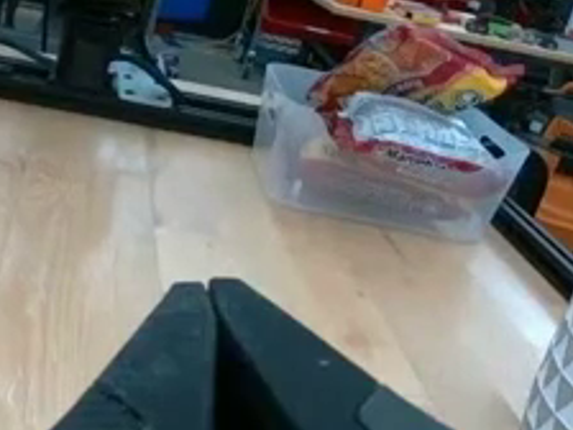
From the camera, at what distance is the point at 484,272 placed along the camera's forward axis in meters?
0.642

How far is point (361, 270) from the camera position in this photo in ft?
1.914

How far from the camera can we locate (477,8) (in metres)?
3.440

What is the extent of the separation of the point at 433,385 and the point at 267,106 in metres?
0.317

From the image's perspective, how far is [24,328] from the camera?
401mm

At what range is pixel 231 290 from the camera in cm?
10.4

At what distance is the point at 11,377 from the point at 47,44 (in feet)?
1.852

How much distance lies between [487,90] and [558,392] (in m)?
0.311

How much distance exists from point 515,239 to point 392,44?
0.192m

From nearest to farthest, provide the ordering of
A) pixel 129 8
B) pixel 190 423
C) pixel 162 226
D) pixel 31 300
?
pixel 190 423 → pixel 31 300 → pixel 162 226 → pixel 129 8

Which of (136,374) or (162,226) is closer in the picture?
(136,374)

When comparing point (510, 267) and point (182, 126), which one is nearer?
point (510, 267)

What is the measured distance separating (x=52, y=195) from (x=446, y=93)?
0.315 metres

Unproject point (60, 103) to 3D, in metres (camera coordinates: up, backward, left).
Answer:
(0.098, -0.711, 0.200)

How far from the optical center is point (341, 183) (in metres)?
0.657

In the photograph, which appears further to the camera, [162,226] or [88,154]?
[88,154]

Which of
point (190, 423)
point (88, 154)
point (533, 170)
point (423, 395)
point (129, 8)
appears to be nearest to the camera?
point (190, 423)

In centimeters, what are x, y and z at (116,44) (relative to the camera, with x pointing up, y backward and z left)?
(15.1, -71.7, 15.0)

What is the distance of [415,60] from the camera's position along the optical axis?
2.146ft

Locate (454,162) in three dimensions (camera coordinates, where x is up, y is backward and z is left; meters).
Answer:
(0.041, -0.662, -0.123)

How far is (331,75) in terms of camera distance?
2.228 ft

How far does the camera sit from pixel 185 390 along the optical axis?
0.074 m

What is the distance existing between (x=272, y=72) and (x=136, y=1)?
133 mm
